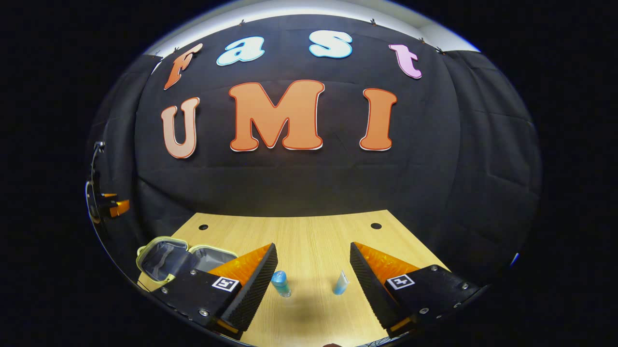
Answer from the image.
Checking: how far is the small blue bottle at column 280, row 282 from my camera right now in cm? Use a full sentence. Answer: The depth of the small blue bottle at column 280, row 282 is 26.3cm.
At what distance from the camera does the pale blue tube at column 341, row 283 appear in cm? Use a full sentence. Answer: From where the picture was taken, the pale blue tube at column 341, row 283 is about 30.0cm away.
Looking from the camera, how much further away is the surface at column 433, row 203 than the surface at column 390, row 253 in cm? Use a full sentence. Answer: The camera's distance to the surface at column 433, row 203 is greater than its distance to the surface at column 390, row 253 by 28.6cm.
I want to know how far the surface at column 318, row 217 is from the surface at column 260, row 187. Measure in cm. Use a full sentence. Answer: The distance from the surface at column 318, row 217 to the surface at column 260, row 187 is 32.9cm.
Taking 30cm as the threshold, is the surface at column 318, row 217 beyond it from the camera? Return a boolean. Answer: true
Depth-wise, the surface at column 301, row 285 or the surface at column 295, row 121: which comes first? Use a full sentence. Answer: Comparing the surface at column 301, row 285 and the surface at column 295, row 121, the smaller distance from the camera belongs to the surface at column 301, row 285.
